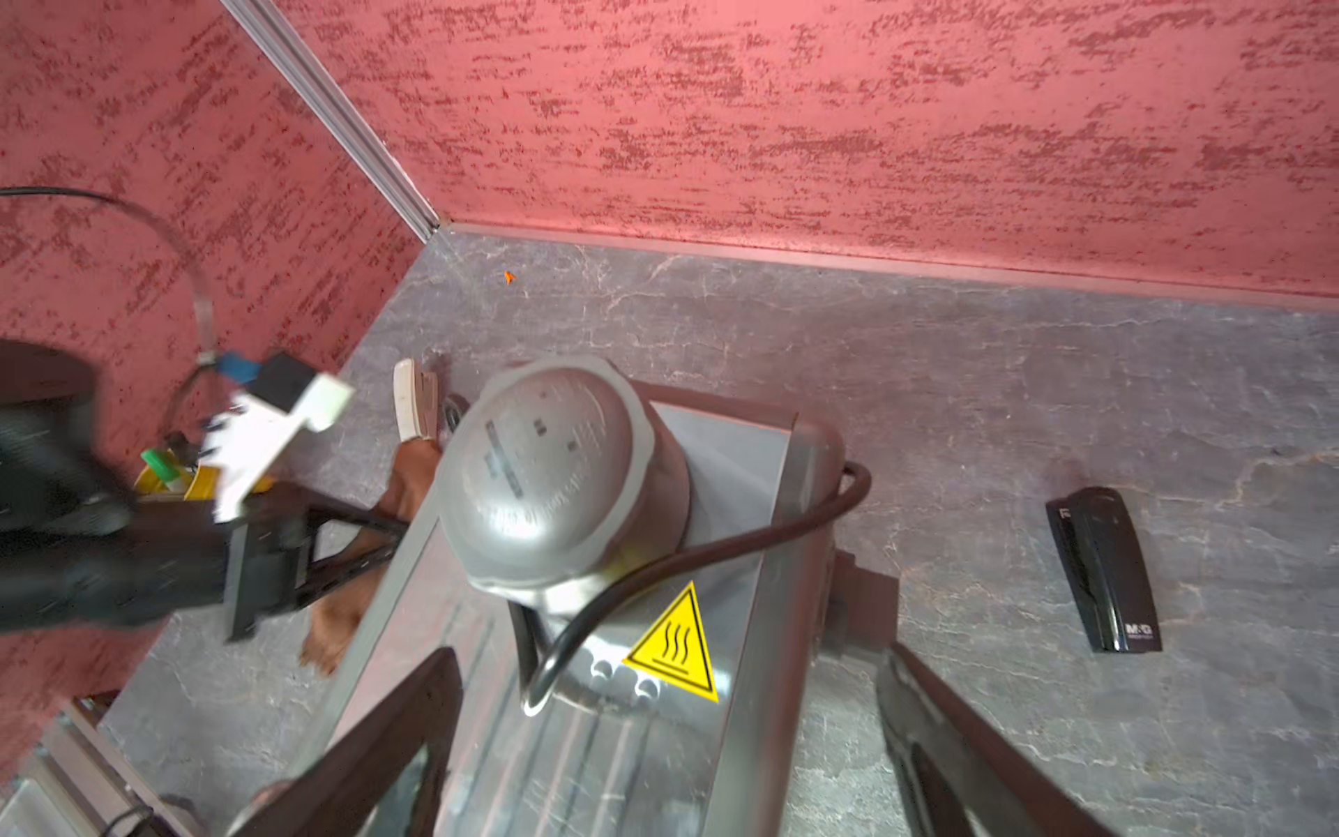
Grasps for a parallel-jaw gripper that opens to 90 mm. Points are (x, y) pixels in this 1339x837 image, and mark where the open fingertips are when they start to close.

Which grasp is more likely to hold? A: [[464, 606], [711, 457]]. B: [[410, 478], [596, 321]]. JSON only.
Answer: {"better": "A", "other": "slips"}

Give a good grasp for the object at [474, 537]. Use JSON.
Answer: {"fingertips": [[475, 612], [688, 409]]}

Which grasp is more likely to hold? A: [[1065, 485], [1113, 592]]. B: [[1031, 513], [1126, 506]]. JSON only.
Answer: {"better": "B", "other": "finger_hits_object"}

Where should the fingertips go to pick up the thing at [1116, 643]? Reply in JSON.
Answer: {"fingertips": [[1048, 596], [1161, 573]]}

